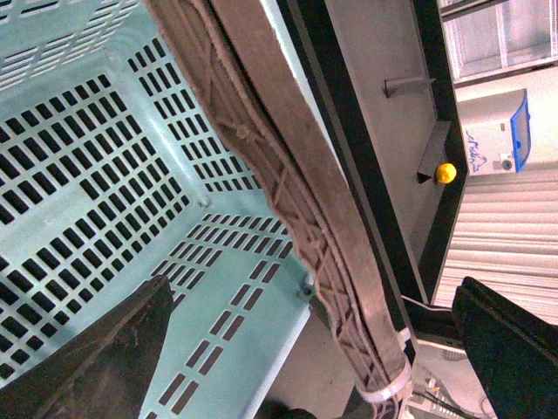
**Question:** Exercise: find the lateral displacement from the fingertips to the basket at (88, 175). Roughly is fine.
**Answer:** 0.20 m left

**Question:** From the tips of the fingers, how far is it to the handle at (288, 183)? Roughly is fine.
**Answer:** 0.03 m

**Question:** What is the depth gap between the gripper fingertips and the basket at (88, 175), along the approach direction only? Roughly is fine.
**Answer:** 0.24 m

